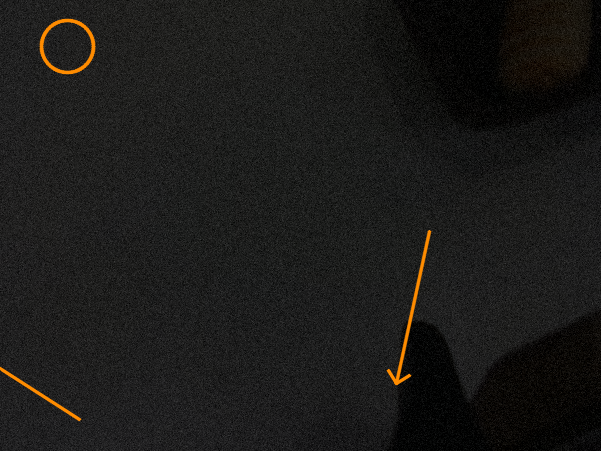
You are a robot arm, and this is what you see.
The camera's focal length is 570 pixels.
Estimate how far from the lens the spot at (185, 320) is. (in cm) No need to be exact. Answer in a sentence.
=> The camera is separated from the spot at (185, 320) by 48 centimeters.
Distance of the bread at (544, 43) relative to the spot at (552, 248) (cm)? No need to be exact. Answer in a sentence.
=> The 3D distance between the spot at (552, 248) and the bread at (544, 43) comes to 16 centimeters.
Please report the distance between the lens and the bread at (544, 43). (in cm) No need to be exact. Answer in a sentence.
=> Looking through the camera, the bread at (544, 43) is about 42 centimeters away.
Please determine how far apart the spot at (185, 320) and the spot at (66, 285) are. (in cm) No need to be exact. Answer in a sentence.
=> The segment joining the spot at (185, 320) and the spot at (66, 285) has a length of 11 centimeters.
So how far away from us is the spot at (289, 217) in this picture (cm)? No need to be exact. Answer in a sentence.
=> In camera coordinates, the spot at (289, 217) has a depth of 49 centimeters.
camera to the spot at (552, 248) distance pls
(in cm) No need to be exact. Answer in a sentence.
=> The camera sees the spot at (552, 248) at a depth of 46 centimeters.
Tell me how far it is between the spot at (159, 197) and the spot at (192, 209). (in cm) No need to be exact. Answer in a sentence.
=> The distance separating the spot at (159, 197) and the spot at (192, 209) is roughly 3 centimeters.
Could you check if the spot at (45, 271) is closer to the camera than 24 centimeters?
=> Nope
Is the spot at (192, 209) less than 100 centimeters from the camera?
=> Yep
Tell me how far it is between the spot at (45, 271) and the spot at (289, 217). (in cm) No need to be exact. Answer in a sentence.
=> The Euclidean distance from the spot at (45, 271) to the spot at (289, 217) measures 22 centimeters.
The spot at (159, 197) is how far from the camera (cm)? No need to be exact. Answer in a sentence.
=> The spot at (159, 197) has a depth from the camera of 51 centimeters.
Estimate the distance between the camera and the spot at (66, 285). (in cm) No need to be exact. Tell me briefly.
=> The depth of the spot at (66, 285) is 50 centimeters.
